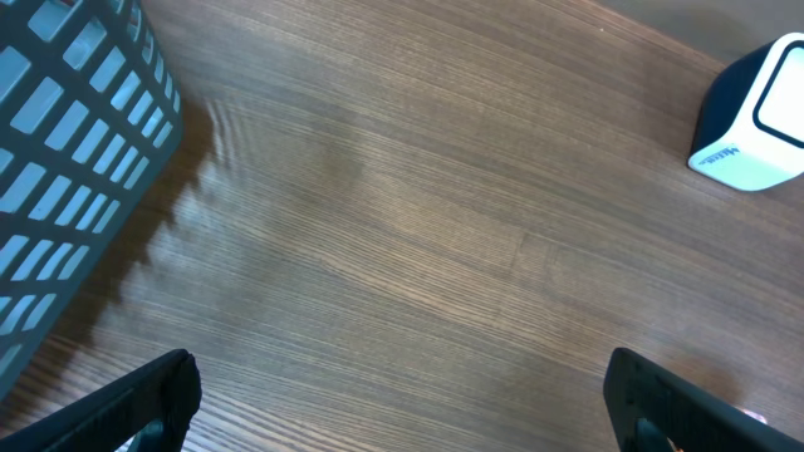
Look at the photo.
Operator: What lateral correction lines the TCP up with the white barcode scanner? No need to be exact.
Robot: Right 13 in
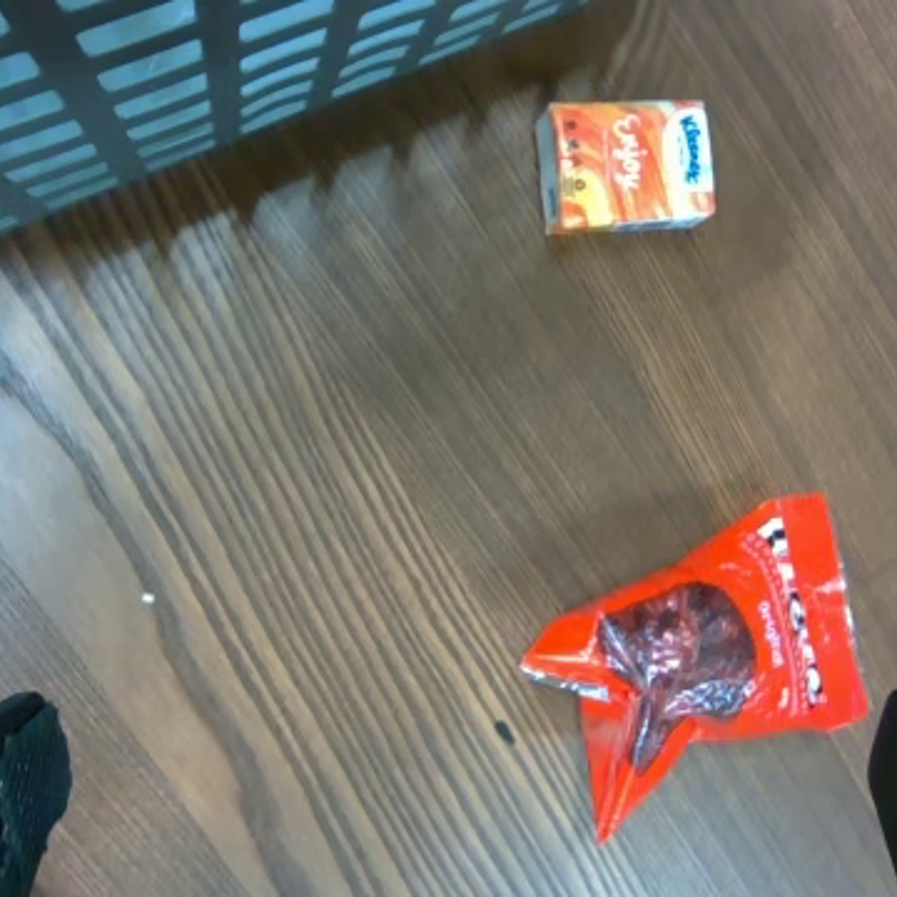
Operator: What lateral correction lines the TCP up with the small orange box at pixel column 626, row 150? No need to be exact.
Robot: Right 3 in
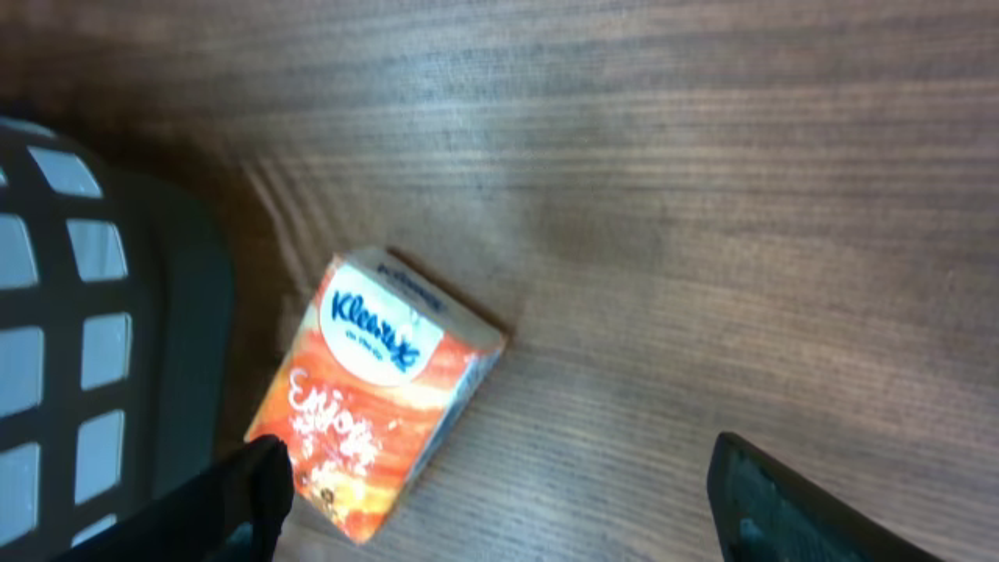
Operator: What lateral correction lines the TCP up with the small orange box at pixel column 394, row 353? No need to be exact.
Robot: Left 1 in
